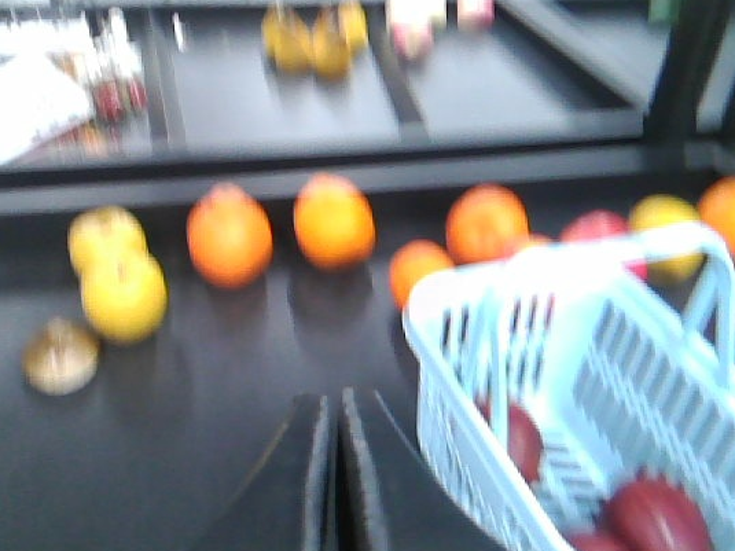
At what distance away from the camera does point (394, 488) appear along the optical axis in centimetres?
8.3

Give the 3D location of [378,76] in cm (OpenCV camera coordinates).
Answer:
(2.0, -37.5, 127.8)

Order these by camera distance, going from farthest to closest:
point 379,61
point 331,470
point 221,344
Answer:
point 379,61 > point 221,344 > point 331,470

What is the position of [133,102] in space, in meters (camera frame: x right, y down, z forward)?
(-0.384, -0.285, 1.101)

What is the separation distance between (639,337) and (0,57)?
47.49 inches

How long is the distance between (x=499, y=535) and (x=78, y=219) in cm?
57.2

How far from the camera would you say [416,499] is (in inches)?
3.17

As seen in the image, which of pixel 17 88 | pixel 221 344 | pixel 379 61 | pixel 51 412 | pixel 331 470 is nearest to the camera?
pixel 331 470

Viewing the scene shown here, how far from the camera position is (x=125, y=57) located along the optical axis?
1.198 metres

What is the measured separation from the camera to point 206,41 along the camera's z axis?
1.377m

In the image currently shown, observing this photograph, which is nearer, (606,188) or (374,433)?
(374,433)

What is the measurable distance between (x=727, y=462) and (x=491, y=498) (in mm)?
169

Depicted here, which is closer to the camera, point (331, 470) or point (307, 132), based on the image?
point (331, 470)

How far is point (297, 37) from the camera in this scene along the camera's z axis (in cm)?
123.4

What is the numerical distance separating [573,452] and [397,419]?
0.152 metres

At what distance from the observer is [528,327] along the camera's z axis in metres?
0.598

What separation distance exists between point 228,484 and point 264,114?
724mm

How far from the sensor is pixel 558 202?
914mm

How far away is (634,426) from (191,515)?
0.354 meters

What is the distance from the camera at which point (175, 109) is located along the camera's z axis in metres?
1.089

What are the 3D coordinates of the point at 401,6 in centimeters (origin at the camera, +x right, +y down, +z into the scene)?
(6.9, -54.9, 138.7)

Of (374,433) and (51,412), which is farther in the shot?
(51,412)

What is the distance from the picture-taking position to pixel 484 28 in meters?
1.502
